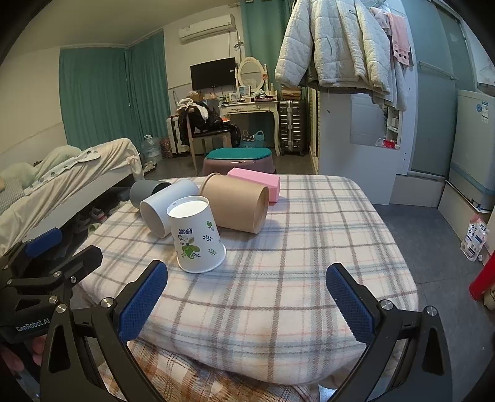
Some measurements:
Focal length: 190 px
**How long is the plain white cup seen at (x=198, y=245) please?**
9.9 cm.

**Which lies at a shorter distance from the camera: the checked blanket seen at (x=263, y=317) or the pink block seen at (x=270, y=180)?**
The checked blanket.

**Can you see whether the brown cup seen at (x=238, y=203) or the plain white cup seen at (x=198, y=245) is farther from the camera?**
The brown cup.

